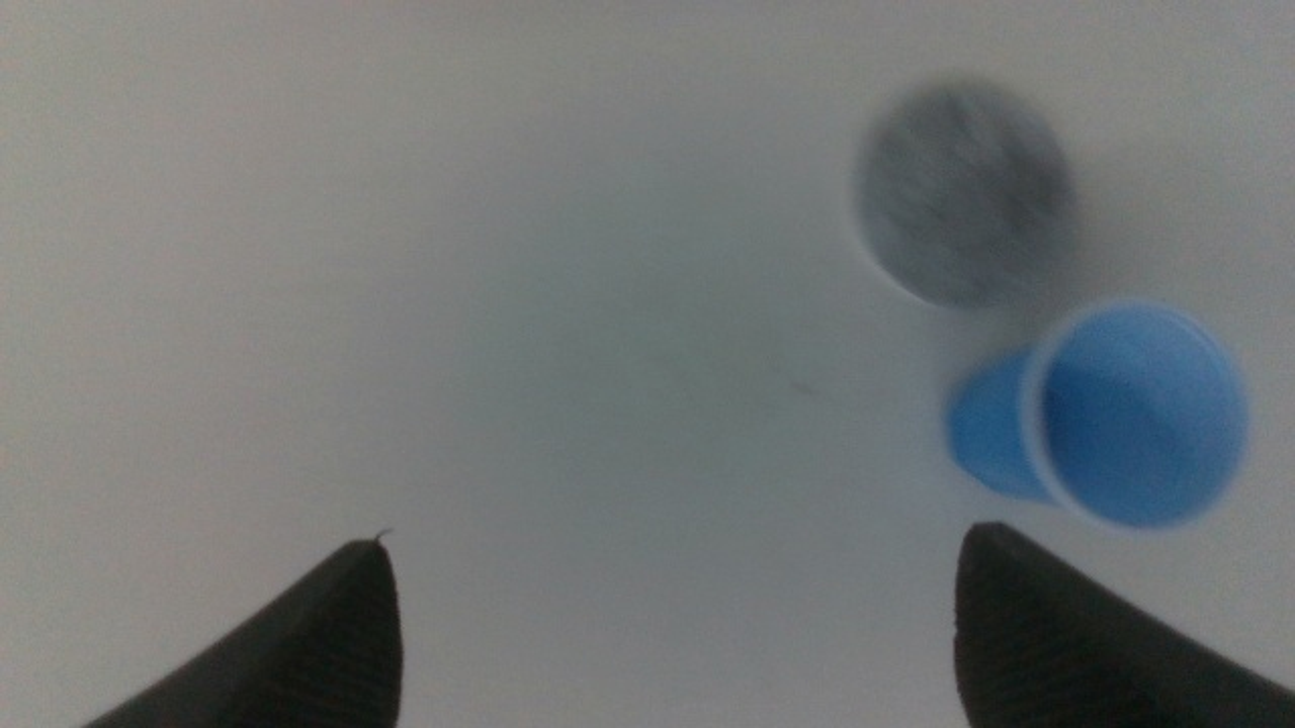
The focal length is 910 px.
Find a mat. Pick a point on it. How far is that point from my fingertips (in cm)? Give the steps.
Where the fingertips would meet: pixel (686, 588), depth ≈ 11.9 cm
Mat: pixel (964, 191), depth ≈ 33.6 cm
Forward = object depth − fingertip depth = 33.6 − 11.9 = 21.7 cm
Right of the fingertips ≈ 10.8 cm
Down from the fingertips ≈ -9.4 cm
Total distance = √(forward² + right² + down²) = √(21.7² + 10.8² + (-9.4)²) = 26.0 cm
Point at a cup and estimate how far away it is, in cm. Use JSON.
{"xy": [1109, 417], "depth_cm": 30.2}
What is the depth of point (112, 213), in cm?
30.5
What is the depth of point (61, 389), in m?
0.30
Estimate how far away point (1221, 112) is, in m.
0.36
